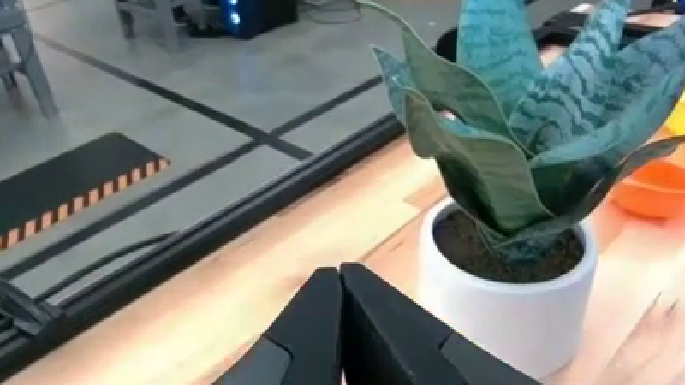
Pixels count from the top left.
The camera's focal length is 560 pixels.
**Along the viewing direction, how far away is the point at (144, 100)? Report lengths in m. Digits only.**
2.71

**Estimate depth: the point at (286, 74). Report lengths in m. Digits only.**
2.87

**Estimate the distance that separates the point at (608, 337) and the point at (286, 74). Report lengths in m. Digits only.**
2.65

**What distance separates the point at (141, 151) from the point at (115, 183)? Report lengths in m. Digits only.**
0.25

**how far behind the point at (422, 161), depth-wise, is the point at (115, 183)? Report lengths in m. Digits only.**
1.52

**The point at (141, 151) is less than 3.9 m from camera, true? Yes or no?**
Yes.

**I'm wondering how far the point at (345, 5) is from the point at (422, 161). Report lengths in m. Digits only.**
3.48

